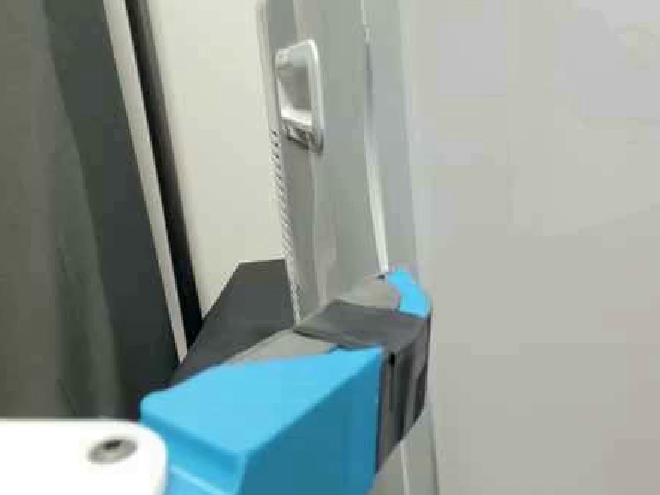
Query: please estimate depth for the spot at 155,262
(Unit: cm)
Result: ~138cm
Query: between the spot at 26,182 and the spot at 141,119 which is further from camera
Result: the spot at 141,119
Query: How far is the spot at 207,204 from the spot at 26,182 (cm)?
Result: ~41cm
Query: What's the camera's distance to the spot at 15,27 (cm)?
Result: ~99cm
